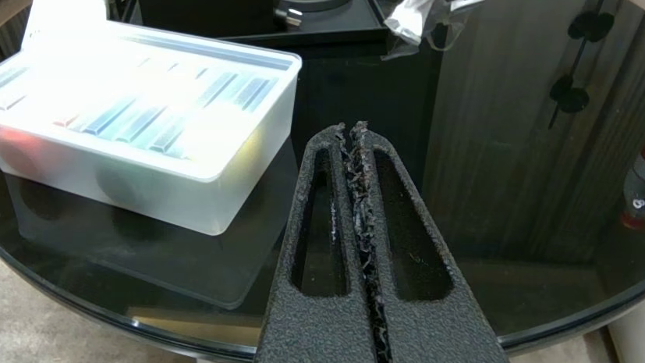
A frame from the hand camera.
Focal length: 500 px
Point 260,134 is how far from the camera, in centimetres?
41.3 centimetres
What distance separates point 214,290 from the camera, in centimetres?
37.6 centimetres
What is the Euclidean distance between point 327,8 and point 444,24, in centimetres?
16.3 centimetres
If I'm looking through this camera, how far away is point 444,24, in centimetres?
67.3 centimetres
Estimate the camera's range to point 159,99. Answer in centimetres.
43.9 centimetres
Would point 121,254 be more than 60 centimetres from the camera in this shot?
no
